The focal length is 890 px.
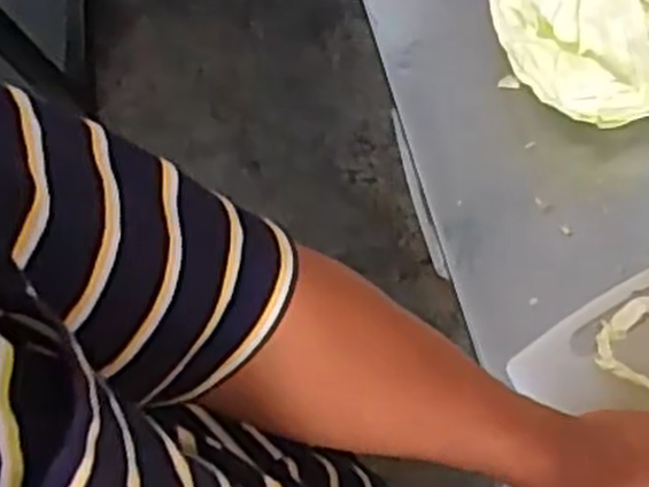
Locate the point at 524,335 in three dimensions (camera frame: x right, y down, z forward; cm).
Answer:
(13.7, 6.4, 60.6)

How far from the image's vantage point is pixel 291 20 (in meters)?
1.646

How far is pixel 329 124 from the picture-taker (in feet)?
5.079

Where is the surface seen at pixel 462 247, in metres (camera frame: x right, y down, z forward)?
(0.100, 0.003, 0.640)

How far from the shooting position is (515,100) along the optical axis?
0.674 m

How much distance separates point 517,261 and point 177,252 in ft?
0.997

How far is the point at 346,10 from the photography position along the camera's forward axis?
164.1 cm

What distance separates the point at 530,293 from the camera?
0.614 metres

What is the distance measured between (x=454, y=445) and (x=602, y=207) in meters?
0.232

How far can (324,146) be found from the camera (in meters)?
1.536

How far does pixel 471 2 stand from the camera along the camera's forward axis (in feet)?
2.293

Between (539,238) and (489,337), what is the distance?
0.264ft

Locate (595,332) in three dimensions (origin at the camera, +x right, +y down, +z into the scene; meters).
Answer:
(0.185, 0.063, 0.593)

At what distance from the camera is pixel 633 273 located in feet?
1.967

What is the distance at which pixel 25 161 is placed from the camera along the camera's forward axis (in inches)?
13.40
